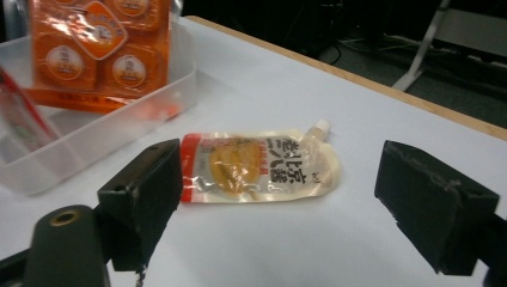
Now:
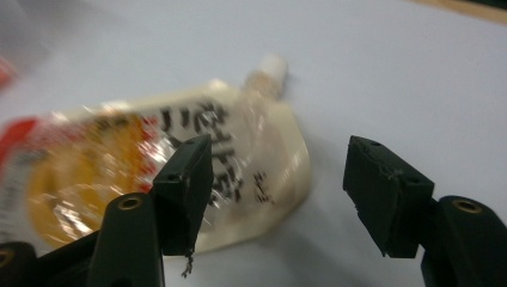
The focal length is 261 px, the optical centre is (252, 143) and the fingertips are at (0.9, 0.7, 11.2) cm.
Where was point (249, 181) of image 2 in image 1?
[309, 175]
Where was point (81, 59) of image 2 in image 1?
[216, 107]
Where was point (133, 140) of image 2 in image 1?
[255, 149]
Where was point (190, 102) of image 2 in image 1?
[280, 137]
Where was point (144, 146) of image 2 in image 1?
[260, 153]
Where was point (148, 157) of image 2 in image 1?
[263, 157]
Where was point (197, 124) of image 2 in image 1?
[284, 148]
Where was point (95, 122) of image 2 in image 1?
[234, 139]
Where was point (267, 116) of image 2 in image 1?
[319, 148]
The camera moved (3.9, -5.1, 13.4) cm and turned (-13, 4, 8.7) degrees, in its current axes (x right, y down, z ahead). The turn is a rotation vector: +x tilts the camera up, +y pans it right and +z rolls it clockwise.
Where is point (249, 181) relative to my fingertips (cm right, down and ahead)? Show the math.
Match in image 1: (309, 175)
Lens distortion: small
Without the rotation = (309, 175) rotated by (13, -4, -8.7) degrees = (290, 108)
Shift in y = 108 - 181 = -73 px
Pixels from centre = 108 - 143 = -35 px
Depth = (focal length * move down - pixels from centre * move ahead) / shift = (261 * (-5.1) - (-35) * 13.4) / (-73) = (-1331.1 - (-469)) / (-73) = -862.1 / (-73) = 11.8 cm
Right of the camera = (x - centre x) * depth / focal length = (249 - 252) * 11.8 / 261 = -0.1 cm
Down from the camera = (y - centre y) * depth / focal length = (181 - 143) * 11.8 / 261 = 1.7 cm
From the fingertips = (right, down, depth) - fingertips = (-0.1, 1.7, 11.8) - (0.9, 0.7, 11.2) = (-1.0, 1.0, 0.6) cm
Would closing now pinch that exact spot? maybe
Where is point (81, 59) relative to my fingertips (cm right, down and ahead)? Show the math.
Match in image 1: (216, 107)
Lens distortion: small
Without the rotation = (216, 107) rotated by (13, -4, -8.7) degrees = (184, 51)
Shift in x = 184 - 81 = 103 px
Pixels from centre = 184 - 252 = -68 px
Depth = (focal length * move right - pixels from centre * move ahead) / shift = (261 * 3.9 - (-68) * 13.4) / 103 = (1017.9 - (-911.2)) / 103 = 1929.1 / 103 = 18.7 cm
Right of the camera: about -12.4 cm
Down from the camera: about -6.1 cm
From the fingertips = (right, down, depth) - fingertips = (-12.4, -6.1, 18.7) - (0.9, 0.7, 11.2) = (-13.3, -6.8, 7.5) cm
Would closing now pinch that exact spot? no
